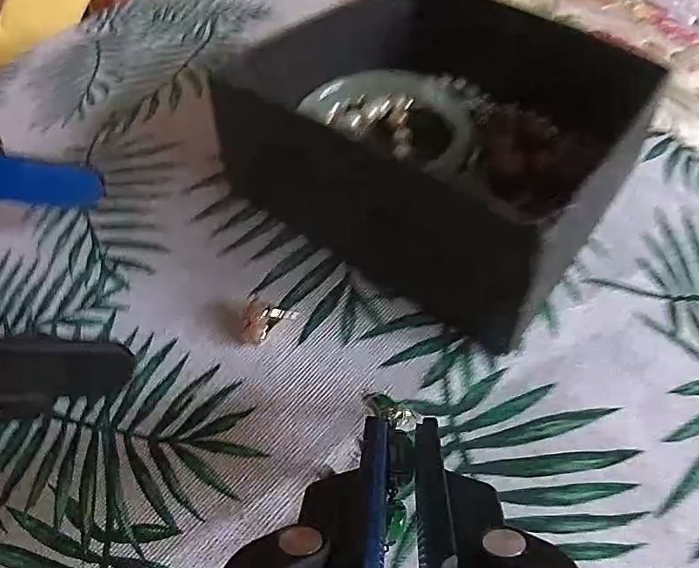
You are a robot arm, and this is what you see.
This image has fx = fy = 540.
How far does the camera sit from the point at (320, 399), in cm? 15.5 cm.
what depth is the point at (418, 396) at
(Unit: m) 0.154 m.
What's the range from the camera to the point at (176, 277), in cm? 18.6 cm.
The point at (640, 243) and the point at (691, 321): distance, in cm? 3.9 cm.
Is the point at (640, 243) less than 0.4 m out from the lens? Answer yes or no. Yes.
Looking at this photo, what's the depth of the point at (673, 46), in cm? 94.2 cm.
